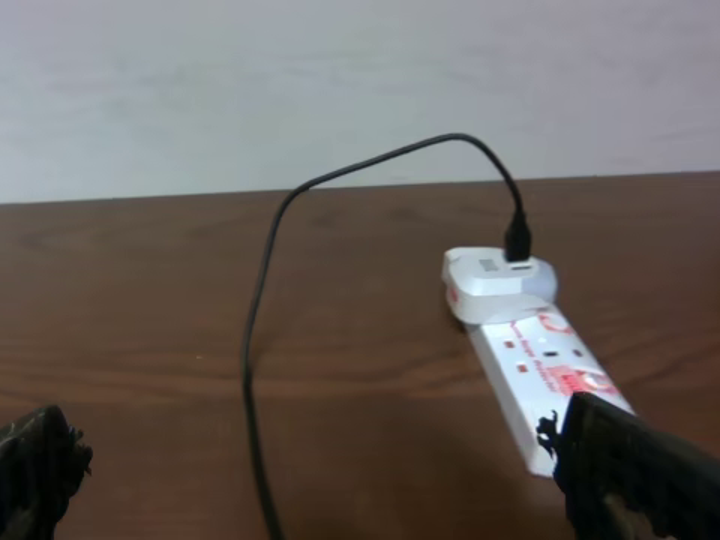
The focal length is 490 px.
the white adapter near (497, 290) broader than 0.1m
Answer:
Nope.
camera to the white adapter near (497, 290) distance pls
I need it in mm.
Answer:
323mm.
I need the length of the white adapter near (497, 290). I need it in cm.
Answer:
7.2cm.
